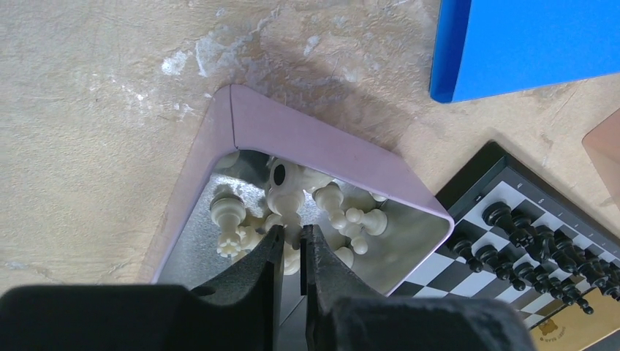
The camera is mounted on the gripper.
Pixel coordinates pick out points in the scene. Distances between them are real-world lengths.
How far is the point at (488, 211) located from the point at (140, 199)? About 20.0 cm apart.
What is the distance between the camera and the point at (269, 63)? It's 12.9 cm away.
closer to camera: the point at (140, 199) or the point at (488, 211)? The point at (140, 199).
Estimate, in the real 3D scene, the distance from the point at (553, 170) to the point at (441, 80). ~13.8 cm
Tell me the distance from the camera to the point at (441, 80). 14.3 cm.
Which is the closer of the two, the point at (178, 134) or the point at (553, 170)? The point at (178, 134) is nearer the lens.
